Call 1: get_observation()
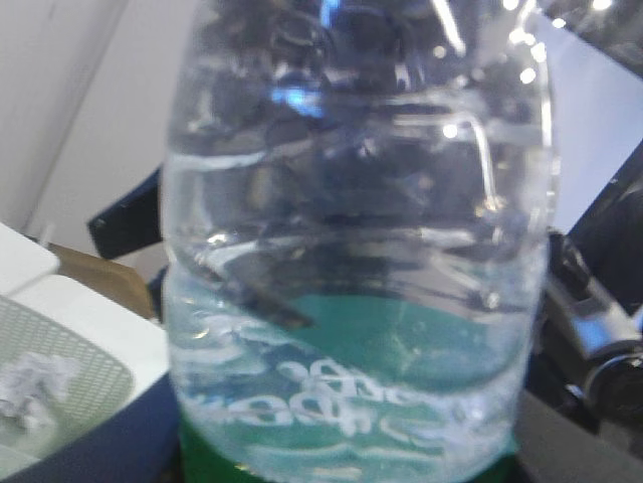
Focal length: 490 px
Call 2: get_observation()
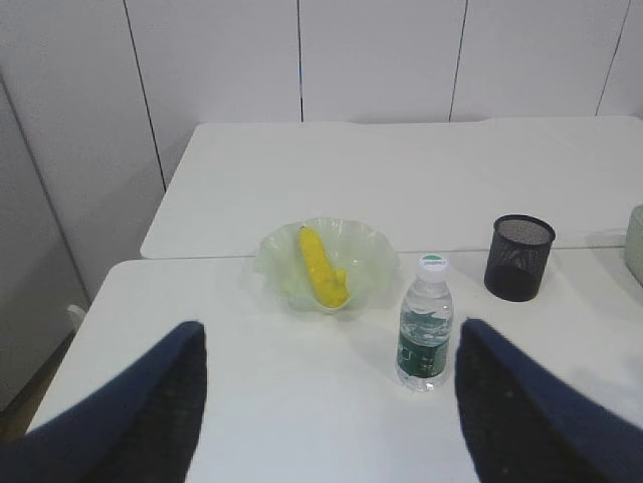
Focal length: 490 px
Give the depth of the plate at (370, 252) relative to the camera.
Roughly 80 cm.
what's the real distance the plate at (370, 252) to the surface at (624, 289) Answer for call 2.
About 39 cm.
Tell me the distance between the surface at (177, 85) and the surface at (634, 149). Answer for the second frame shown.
approx 114 cm
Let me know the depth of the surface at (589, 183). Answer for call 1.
The camera is 216 cm from the surface at (589, 183).
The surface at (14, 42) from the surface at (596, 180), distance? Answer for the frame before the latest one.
Close to 218 cm.
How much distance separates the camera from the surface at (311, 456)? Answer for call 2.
The depth is 54 cm.
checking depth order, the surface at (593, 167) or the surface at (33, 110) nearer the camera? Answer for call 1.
The surface at (33, 110) is nearer.
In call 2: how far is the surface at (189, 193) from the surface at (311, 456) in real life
Roughly 64 cm in a straight line.
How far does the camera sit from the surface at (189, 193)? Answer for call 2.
103 cm.
